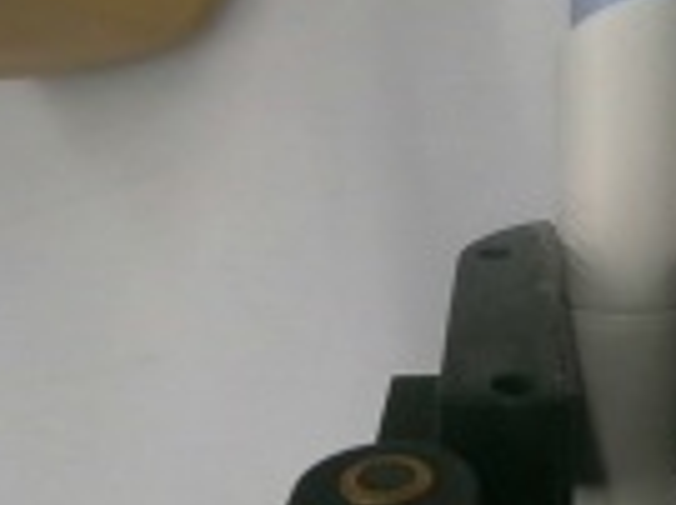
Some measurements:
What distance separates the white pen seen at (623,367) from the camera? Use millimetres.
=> 103 millimetres.
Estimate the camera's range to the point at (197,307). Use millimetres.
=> 187 millimetres.
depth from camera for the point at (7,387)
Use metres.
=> 0.214 metres.
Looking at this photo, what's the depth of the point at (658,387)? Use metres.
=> 0.103 metres.
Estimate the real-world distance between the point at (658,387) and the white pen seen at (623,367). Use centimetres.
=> 0.4 centimetres.
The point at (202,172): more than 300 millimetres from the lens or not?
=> No.
